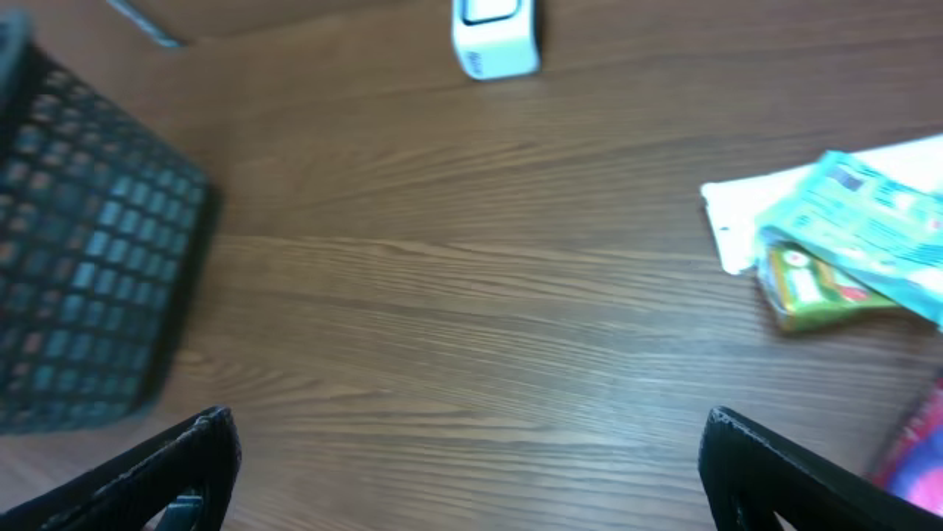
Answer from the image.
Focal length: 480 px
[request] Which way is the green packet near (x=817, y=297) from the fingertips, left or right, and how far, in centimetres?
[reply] Right by 23.4 cm.
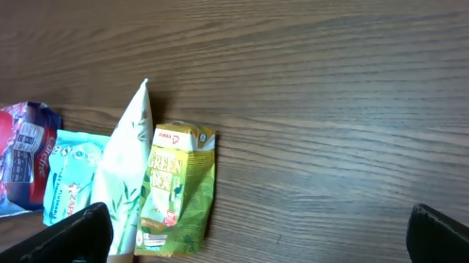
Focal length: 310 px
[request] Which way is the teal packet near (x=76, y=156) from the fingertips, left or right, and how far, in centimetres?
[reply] Left by 21.8 cm.
